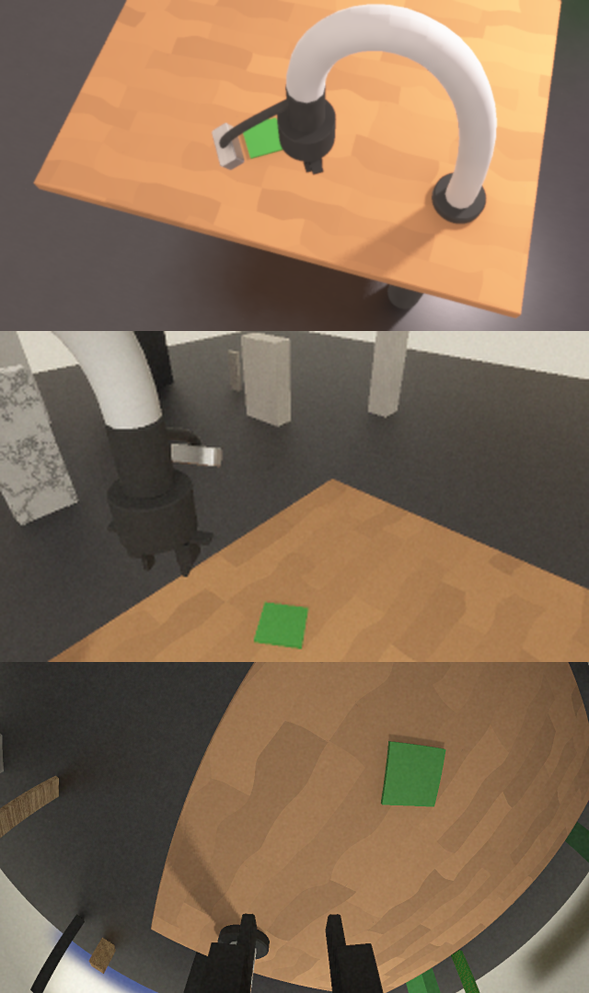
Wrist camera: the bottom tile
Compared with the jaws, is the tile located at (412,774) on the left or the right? Right.
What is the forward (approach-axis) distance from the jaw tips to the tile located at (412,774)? About 13.0 centimetres.
